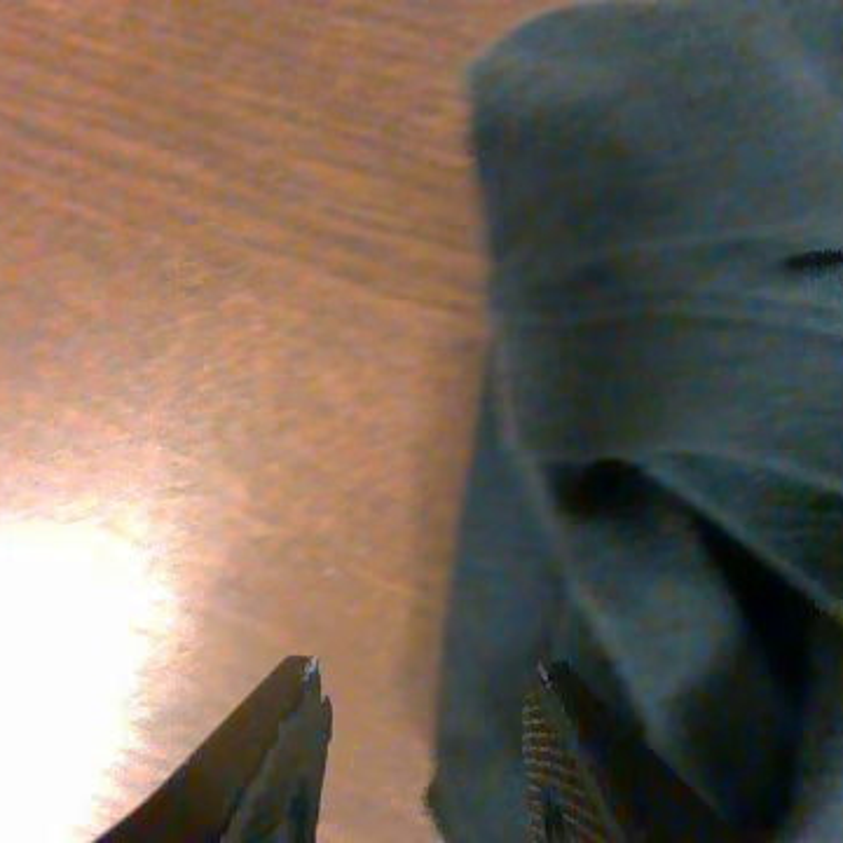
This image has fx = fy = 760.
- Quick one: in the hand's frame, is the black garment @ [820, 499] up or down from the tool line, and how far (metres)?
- 0.020 metres up
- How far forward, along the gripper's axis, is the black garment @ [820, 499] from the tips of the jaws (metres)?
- 0.014 metres
